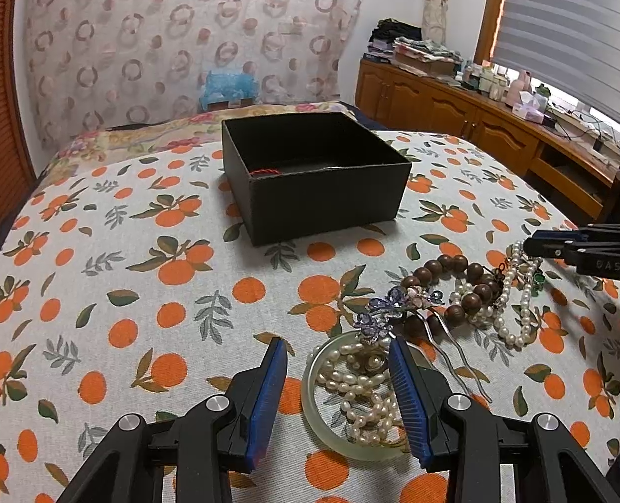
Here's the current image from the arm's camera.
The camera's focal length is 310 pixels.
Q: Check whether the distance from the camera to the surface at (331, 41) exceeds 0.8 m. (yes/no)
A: Yes.
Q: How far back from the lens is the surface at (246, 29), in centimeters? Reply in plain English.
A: In camera coordinates, the surface at (246, 29) has a depth of 159.4 cm.
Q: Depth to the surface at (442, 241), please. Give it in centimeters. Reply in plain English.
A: In camera coordinates, the surface at (442, 241) has a depth of 24.6 cm.
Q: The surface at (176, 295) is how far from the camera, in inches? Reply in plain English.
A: Looking through the camera, the surface at (176, 295) is about 7.3 in away.
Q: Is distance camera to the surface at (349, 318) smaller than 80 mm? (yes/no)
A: No.
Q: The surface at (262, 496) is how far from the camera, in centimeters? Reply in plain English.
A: In camera coordinates, the surface at (262, 496) has a depth of 10.3 cm.
